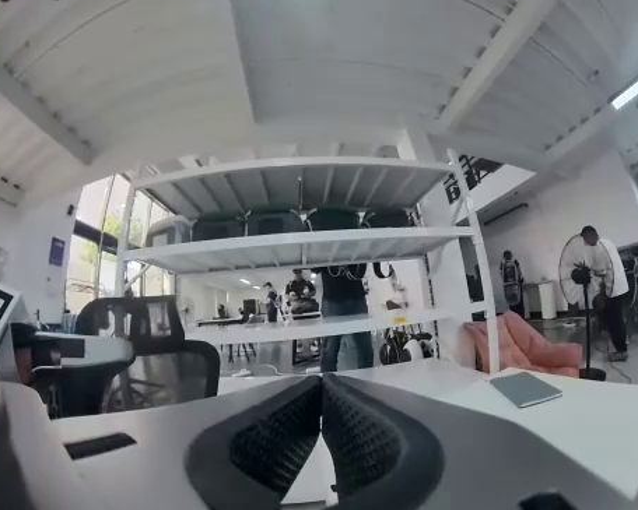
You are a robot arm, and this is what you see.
Question: the depth at the point at 211,229? Reply in plain English.
Answer: The point at 211,229 sits about 3.6 ft away.

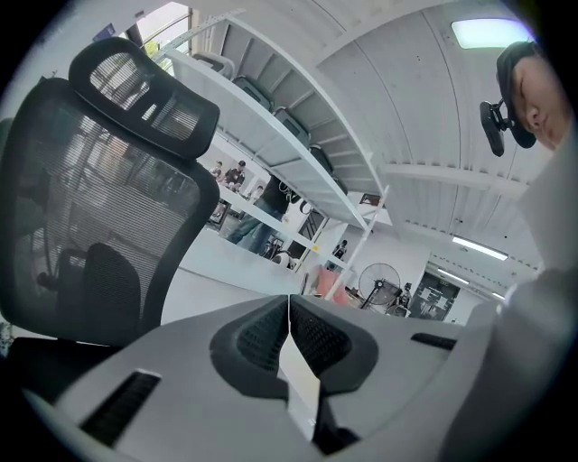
Question: the depth at the point at 186,184? Reply in plain English.
Answer: The point at 186,184 sits about 0.8 ft away.

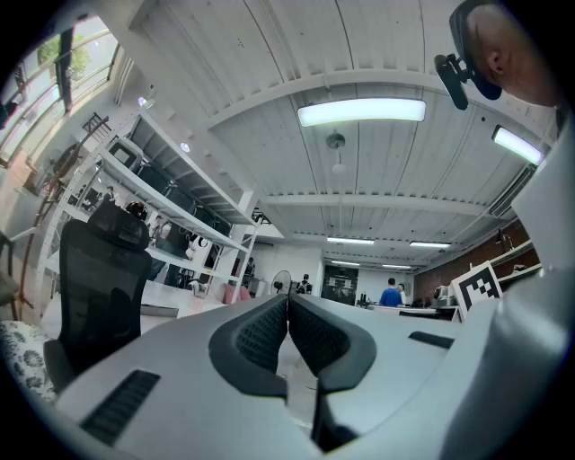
Question: the depth at the point at 224,247? Reply in plain English.
Answer: The point at 224,247 sits about 7.5 ft away.

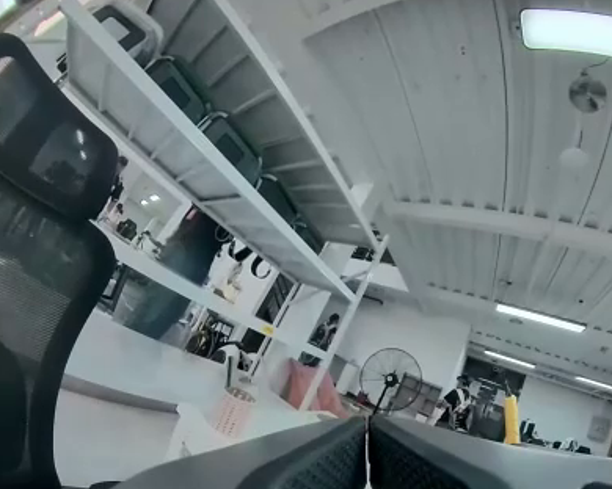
Question: the depth at the point at 468,207? Reply in plain English.
Answer: The point at 468,207 sits about 7.1 ft away.

